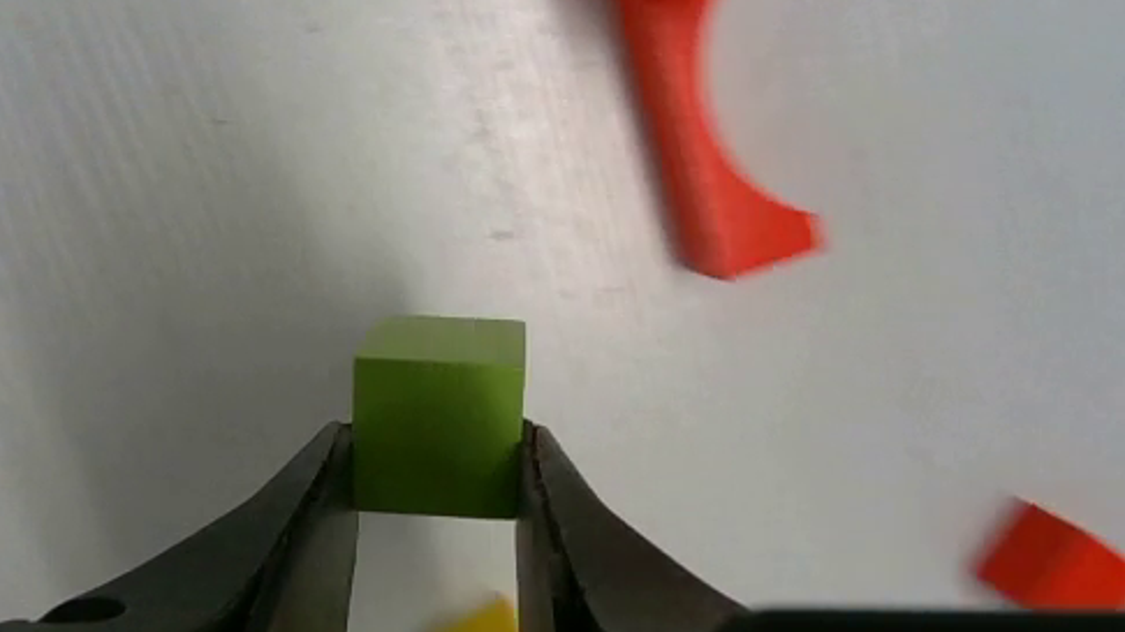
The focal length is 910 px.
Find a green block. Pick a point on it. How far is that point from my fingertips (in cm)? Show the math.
Where the fingertips would meet: at (438, 446), depth ≈ 14.9 cm
Green block: at (438, 383), depth ≈ 13.2 cm
Ahead = object depth − fingertip depth = 13.2 − 14.9 = -1.7 cm
Right of the fingertips ≈ 0.1 cm
Down from the fingertips ≈ -1.1 cm
Straight-line distance = √(ahead² + right² + down²) = √((-1.7)² + 0.1² + (-1.1)²) = 2.0 cm
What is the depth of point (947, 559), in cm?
24.8
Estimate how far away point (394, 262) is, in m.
0.219
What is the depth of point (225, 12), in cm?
20.4
